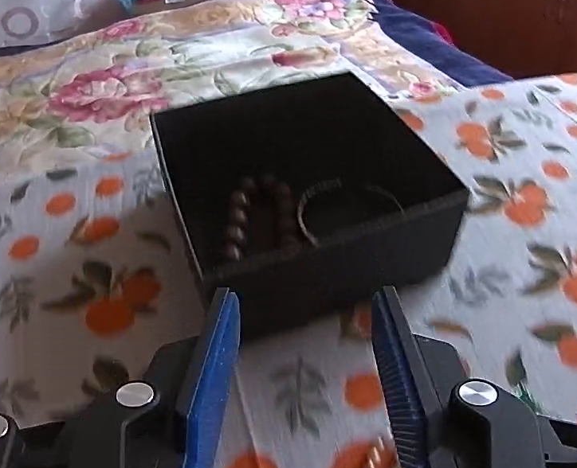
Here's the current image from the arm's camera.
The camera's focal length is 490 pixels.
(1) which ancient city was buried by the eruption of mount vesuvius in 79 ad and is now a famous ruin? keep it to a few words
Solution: pompeii, in italy
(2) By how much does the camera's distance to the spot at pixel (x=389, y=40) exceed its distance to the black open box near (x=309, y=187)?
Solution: 861 mm
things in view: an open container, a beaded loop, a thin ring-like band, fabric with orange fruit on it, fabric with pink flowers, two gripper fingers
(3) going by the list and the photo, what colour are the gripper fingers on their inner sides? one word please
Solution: blue
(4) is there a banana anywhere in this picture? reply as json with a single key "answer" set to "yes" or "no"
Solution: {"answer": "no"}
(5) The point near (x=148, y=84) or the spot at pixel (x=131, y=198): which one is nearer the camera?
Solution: the spot at pixel (x=131, y=198)
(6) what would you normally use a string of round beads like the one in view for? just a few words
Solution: wearing as a bracelet
